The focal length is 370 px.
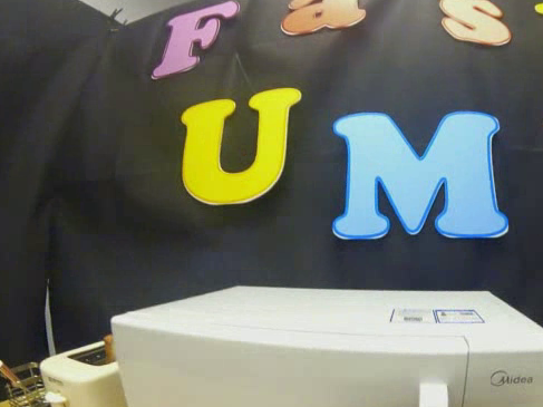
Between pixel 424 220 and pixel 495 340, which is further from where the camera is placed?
pixel 424 220

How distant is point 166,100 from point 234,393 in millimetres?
908

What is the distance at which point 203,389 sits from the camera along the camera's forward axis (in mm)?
262

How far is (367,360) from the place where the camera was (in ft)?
0.70

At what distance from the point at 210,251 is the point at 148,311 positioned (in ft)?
1.46

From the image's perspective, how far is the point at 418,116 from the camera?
704 mm

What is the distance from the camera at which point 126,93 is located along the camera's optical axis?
3.369ft

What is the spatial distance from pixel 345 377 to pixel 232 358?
8.8 cm

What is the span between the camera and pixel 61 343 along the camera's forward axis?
88.4cm

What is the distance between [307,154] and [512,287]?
0.51 m

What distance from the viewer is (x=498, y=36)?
70.3cm

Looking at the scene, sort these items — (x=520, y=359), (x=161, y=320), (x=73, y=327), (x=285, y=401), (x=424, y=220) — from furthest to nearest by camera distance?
1. (x=73, y=327)
2. (x=424, y=220)
3. (x=161, y=320)
4. (x=285, y=401)
5. (x=520, y=359)

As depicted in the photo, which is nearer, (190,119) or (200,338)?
(200,338)

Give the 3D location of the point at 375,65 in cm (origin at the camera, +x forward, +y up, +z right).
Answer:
(77.7, 37.9, 21.5)

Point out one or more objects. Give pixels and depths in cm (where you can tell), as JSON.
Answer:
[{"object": "microwave", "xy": [303, 384], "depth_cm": 22.8}, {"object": "wire basket", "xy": [27, 398]}]

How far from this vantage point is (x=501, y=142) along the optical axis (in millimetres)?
628

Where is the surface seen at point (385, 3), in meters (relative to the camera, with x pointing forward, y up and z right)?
(0.833, 0.649, 0.254)

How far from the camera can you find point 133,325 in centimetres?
30.1
